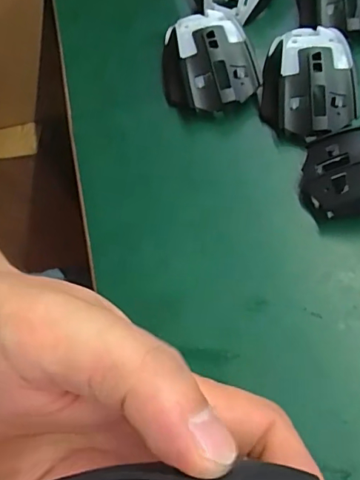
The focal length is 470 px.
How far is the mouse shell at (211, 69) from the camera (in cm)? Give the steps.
Opposite edges: (211, 11), (211, 115)
Real size: about 8.3 cm
Apparent size = 115 - 11 = 104 px
Distance = focal length * real size / apparent size = 470 * 8.3 / 104 = 37.5 cm
